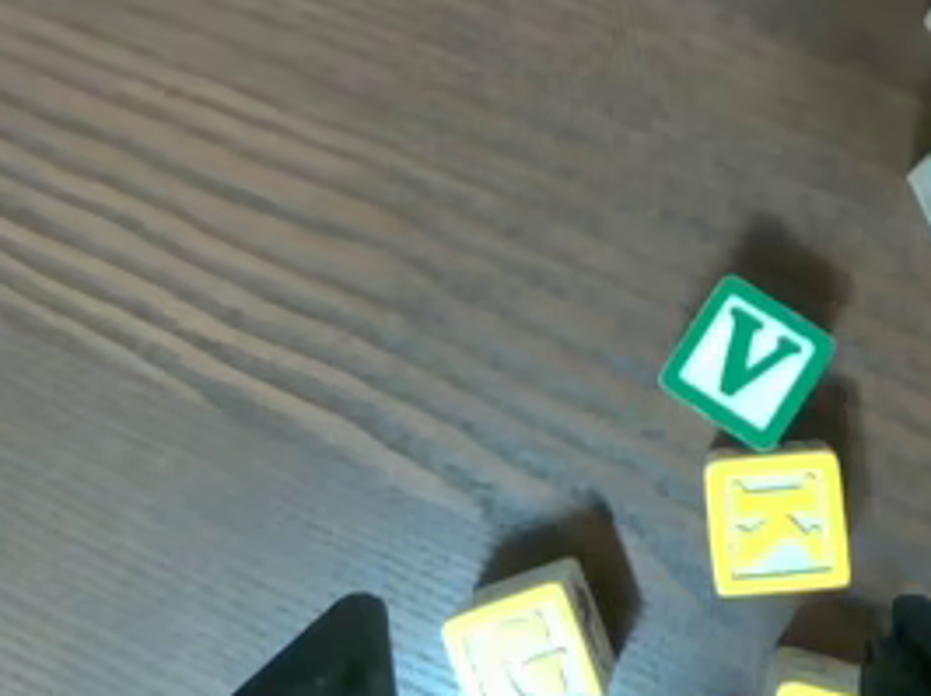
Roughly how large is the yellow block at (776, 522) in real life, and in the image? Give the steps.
Physical size ≈ 3.1 cm
Opposite edges: (770, 451), (783, 591)
Size in the image = √((783 - 770)² + (591 - 451)²) = 141 px
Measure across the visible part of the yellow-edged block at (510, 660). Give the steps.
Physical size ≈ 3.3 cm
Opposite edges: (460, 679), (598, 629)
Size in the image = √((598 - 460)² + (679 - 629)²) = 147 px
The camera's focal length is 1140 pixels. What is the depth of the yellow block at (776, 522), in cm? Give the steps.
Distance from the camera = focal length · physical size / size in the image = 1140 · 3.1 / 141 = 25.1 cm
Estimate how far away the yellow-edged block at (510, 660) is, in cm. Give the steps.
Distance from the camera = focal length · physical size / size in the image = 1140 · 3.3 / 147 = 25.6 cm
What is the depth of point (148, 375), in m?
0.300
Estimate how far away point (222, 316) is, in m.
0.300
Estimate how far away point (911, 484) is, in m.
0.282
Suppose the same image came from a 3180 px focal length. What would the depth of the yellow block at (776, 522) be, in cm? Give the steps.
Distance from the camera = focal length · physical size / size in the image = 3180 · 3.1 / 141 = 69.9 cm
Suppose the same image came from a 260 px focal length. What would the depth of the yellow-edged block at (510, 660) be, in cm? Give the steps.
Distance from the camera = focal length · physical size / size in the image = 260 · 3.3 / 147 = 5.8 cm
